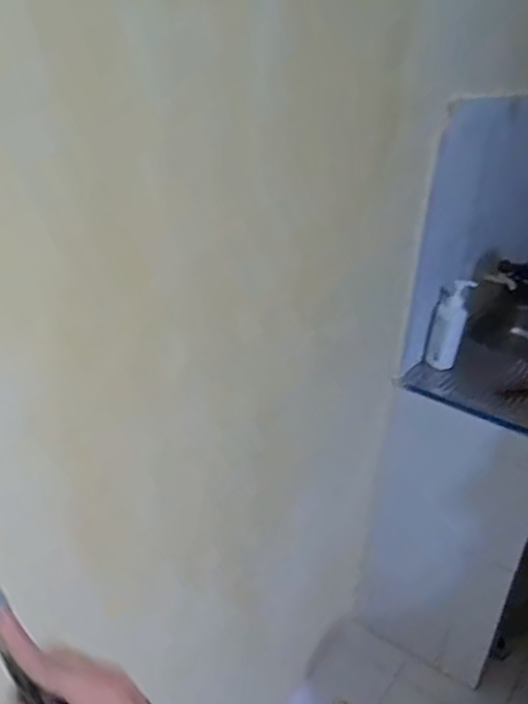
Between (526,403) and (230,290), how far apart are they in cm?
74.1

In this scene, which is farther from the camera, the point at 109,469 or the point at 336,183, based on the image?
the point at 109,469

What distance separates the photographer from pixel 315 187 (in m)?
1.34

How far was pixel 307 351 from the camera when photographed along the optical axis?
1.48m

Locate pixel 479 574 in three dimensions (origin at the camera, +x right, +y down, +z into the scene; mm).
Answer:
(537, 555, 1508)

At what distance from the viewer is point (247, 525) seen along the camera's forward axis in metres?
1.61

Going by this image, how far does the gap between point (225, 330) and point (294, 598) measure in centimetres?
72.0

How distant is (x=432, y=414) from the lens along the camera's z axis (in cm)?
139.8

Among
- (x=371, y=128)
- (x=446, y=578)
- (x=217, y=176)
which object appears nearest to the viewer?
(x=371, y=128)

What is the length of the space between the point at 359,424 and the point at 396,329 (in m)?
0.24

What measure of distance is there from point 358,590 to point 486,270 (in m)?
0.95

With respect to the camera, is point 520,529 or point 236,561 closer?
point 520,529

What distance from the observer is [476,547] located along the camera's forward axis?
148.6cm

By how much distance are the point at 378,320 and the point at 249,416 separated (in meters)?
0.40

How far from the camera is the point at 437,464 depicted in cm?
144.6

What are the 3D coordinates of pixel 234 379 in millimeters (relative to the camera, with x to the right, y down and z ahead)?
(-67, 70, 1554)

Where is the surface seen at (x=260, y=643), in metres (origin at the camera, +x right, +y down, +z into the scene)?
(-0.012, 0.761, 1.614)

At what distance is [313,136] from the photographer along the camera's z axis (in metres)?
1.27

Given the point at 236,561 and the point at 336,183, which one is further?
the point at 236,561

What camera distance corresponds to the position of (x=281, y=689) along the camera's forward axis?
62.96 inches

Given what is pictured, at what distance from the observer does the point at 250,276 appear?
1.45 meters

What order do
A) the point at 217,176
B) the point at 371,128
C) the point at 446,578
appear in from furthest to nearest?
the point at 446,578
the point at 217,176
the point at 371,128

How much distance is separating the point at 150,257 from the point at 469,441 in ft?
2.62
